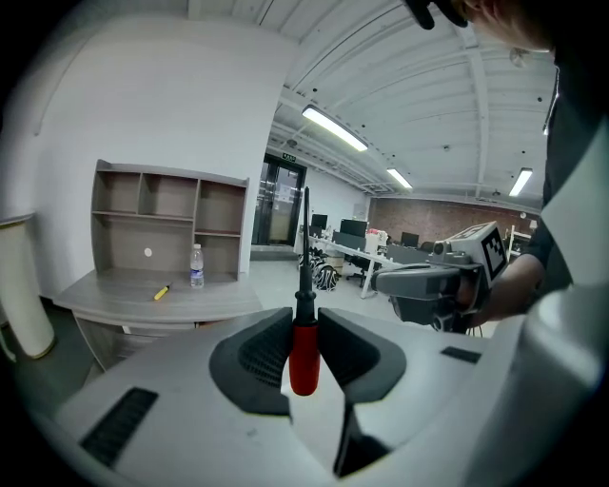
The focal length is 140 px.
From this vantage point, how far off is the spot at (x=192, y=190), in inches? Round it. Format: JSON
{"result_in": 25}

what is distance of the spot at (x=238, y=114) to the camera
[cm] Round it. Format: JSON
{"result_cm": 66}

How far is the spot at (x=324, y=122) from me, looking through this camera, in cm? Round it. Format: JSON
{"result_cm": 149}

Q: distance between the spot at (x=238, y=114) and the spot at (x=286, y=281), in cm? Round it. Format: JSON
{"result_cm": 236}

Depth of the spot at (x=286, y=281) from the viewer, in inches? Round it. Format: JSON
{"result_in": 98}

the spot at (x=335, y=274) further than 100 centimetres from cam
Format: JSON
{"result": true}

